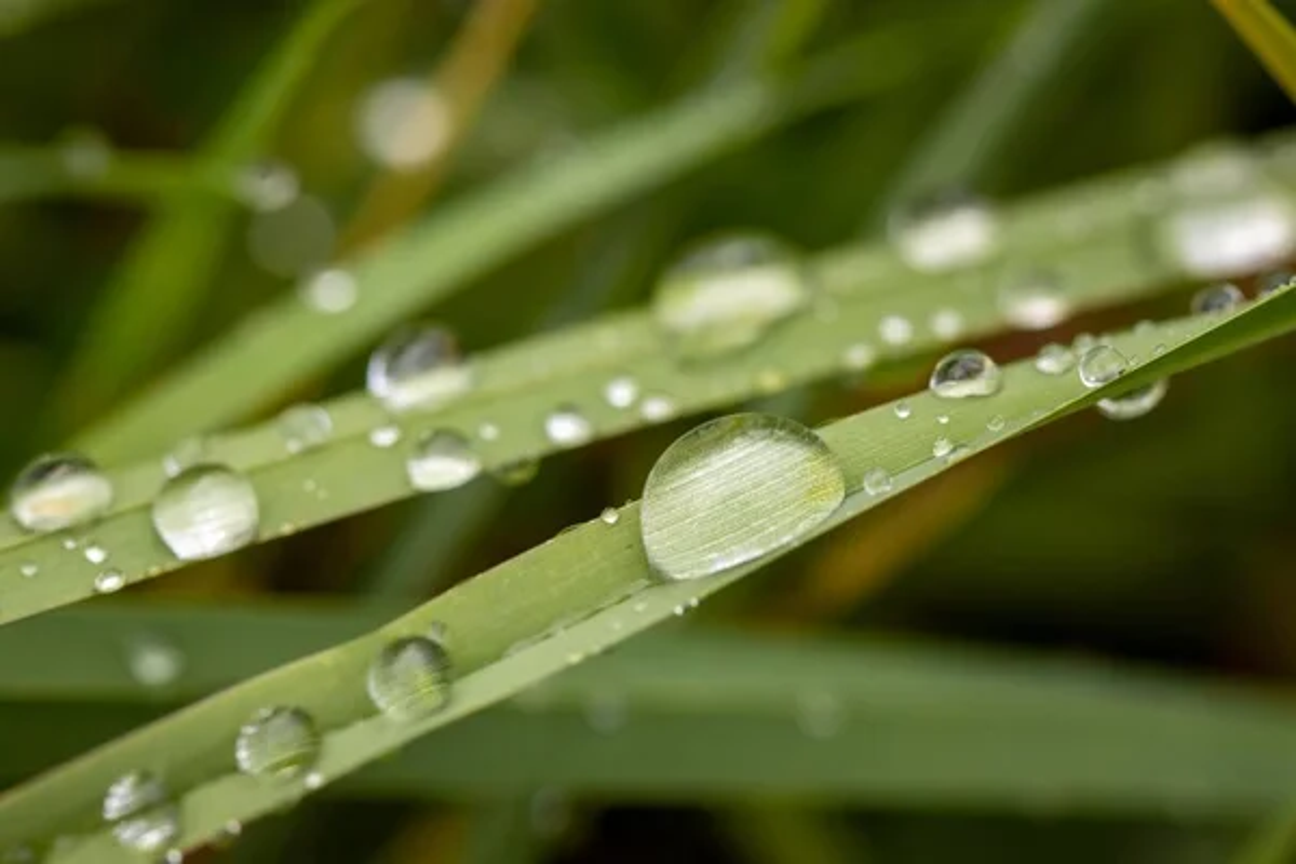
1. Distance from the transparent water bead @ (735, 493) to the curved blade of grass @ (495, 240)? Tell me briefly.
Approximately 2.2 cm.
